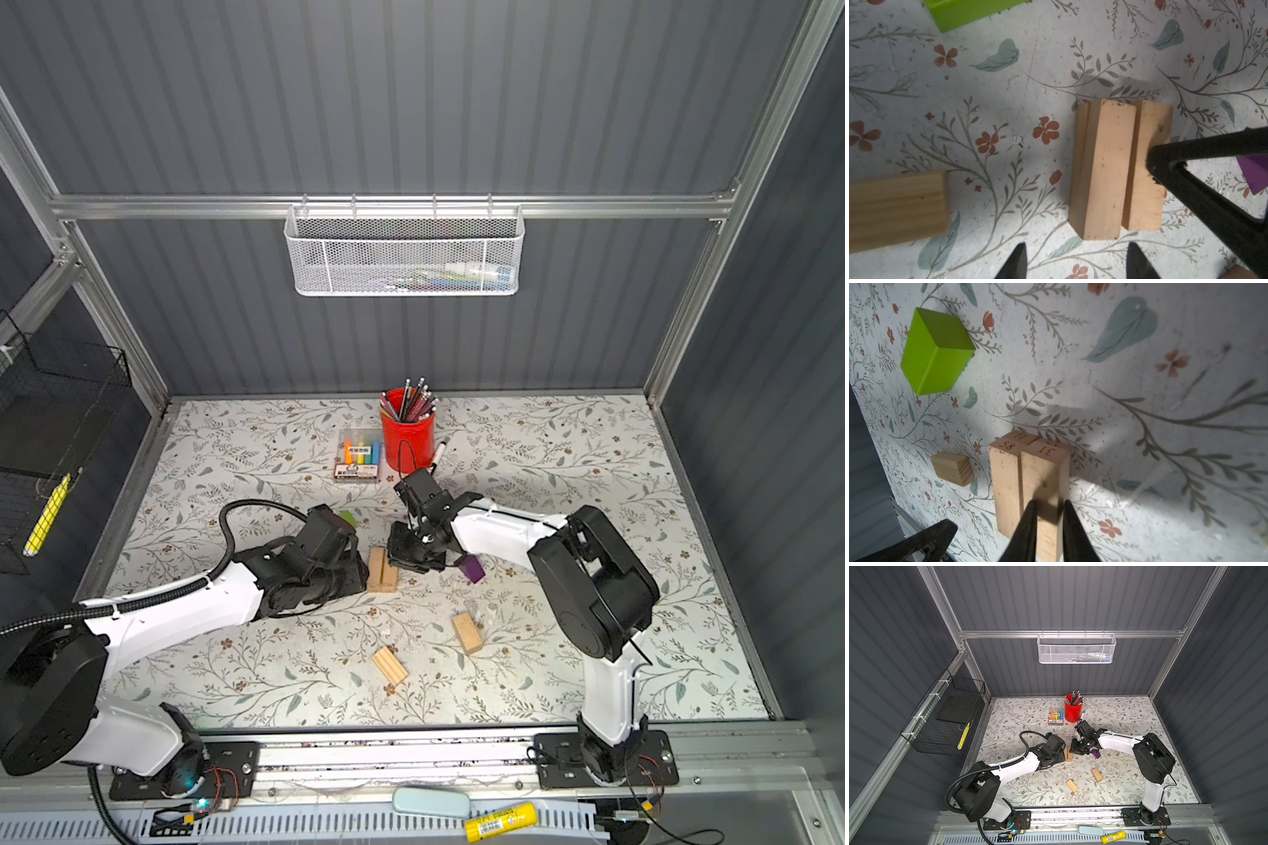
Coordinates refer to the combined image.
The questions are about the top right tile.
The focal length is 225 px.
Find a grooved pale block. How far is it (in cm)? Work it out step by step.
Location: (860, 215)
Edges: (857, 181), (869, 249)
Span in pixels = √((869 − 857)² + (249 − 181)²) = 69 px
True span ≈ 3.0 cm
Distance from the camera = focal length × true span ÷ span in pixels = 225 × 3.0 ÷ 69 = 9.8 cm
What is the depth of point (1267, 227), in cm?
9.5
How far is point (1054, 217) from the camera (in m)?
0.147
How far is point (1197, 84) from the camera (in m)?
0.191
